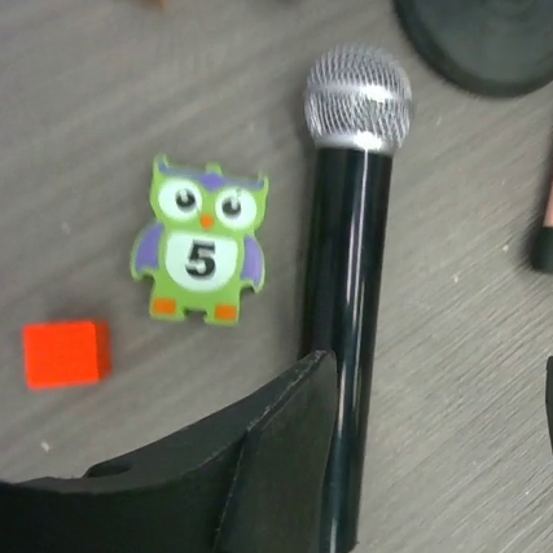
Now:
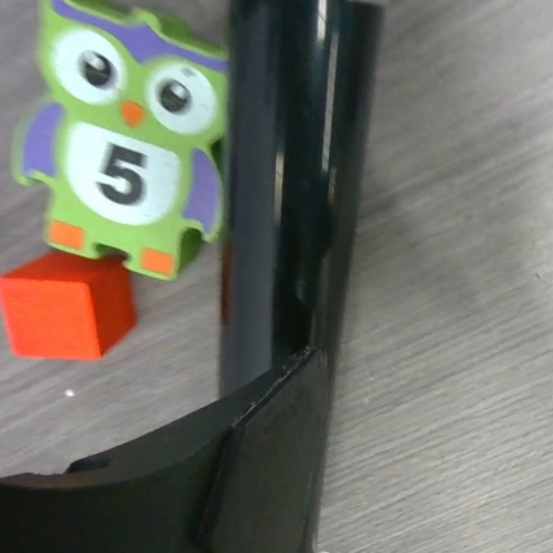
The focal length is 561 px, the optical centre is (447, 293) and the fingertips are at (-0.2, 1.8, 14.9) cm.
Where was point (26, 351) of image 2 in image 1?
[42, 382]
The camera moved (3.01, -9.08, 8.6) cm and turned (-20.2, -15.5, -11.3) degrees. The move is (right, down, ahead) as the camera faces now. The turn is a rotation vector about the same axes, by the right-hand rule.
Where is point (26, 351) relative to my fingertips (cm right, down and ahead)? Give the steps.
Same point in image 1: (42, 382)
Lens distortion: small
Without the rotation = (42, 382) rotated by (20.2, 15.5, 11.3) degrees = (242, 125)
Disparity in y = 125 - 351 = -226 px
Pixels from centre = 125 - 293 = -168 px
Depth = (focal length * move down - pixels from centre * move ahead) / disparity = (561 * (-9.08) - (-168) * 8.6) / (-226) = (-5093.88 - (-1444.8)) / (-226) = -3649.08 / (-226) = 16.1 cm
Right of the camera = (x - centre x) * depth / focal length = (26 - 447) * 16.1 / 561 = -12.1 cm
Down from the camera = (y - centre y) * depth / focal length = (351 - 293) * 16.1 / 561 = 1.7 cm
Offset = (right, down, depth) - fingertips = (-12.1, 1.7, 16.1) - (-0.2, 1.8, 14.9) = (-11.9, -0.1, 1.2) cm
Between the fingers? no
